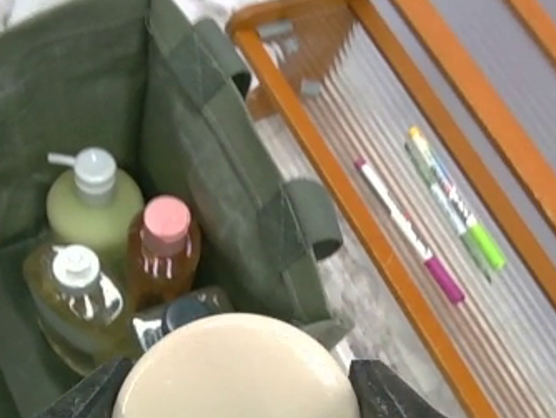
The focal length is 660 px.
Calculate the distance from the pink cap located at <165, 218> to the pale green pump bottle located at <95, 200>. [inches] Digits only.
3.5
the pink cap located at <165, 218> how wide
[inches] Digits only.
1.2
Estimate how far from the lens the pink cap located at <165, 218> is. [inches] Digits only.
17.1
